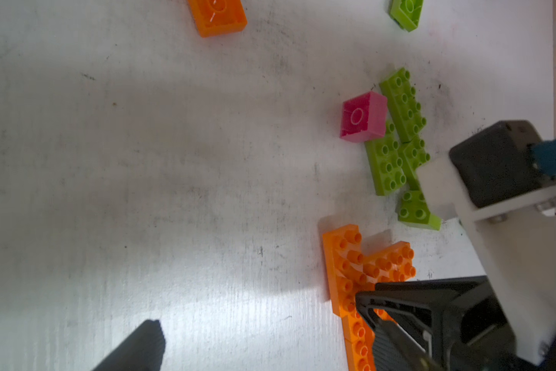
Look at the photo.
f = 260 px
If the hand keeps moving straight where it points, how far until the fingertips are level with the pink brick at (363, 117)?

15 cm.

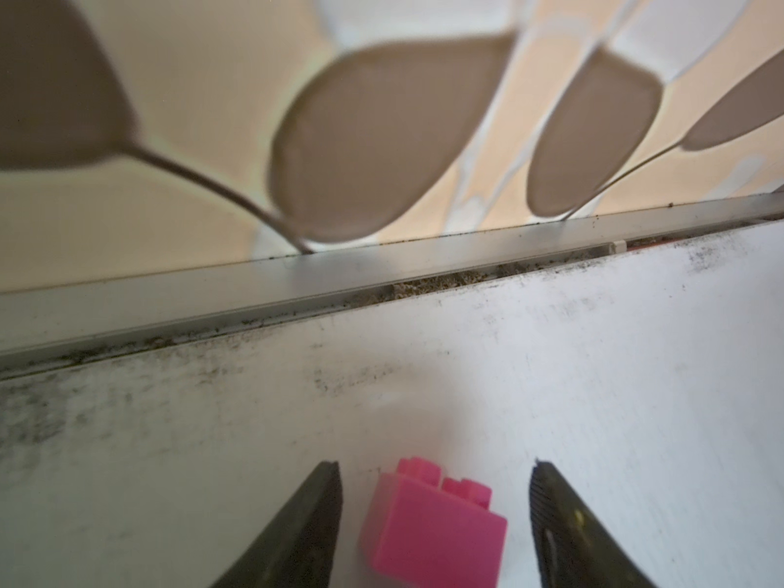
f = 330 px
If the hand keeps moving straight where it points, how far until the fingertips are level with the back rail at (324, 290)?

6 cm.

